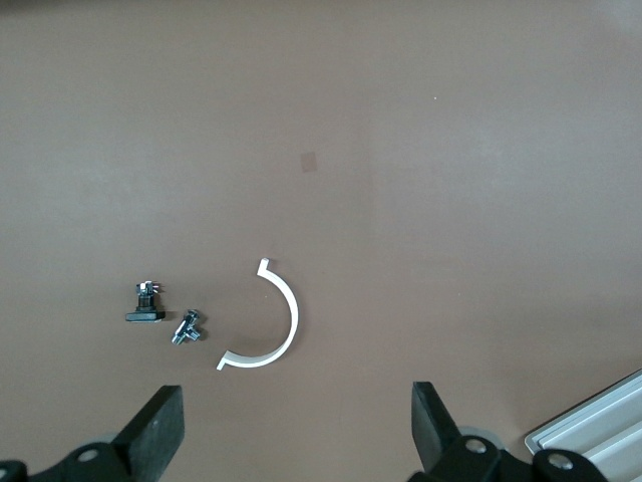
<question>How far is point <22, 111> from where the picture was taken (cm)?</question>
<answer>61.7 centimetres</answer>
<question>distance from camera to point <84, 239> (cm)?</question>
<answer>63.3 centimetres</answer>
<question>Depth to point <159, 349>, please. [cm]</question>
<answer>64.6 centimetres</answer>
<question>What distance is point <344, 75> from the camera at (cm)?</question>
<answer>58.6 centimetres</answer>
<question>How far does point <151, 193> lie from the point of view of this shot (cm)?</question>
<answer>62.0 centimetres</answer>
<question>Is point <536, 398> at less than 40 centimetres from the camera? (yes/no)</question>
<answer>no</answer>
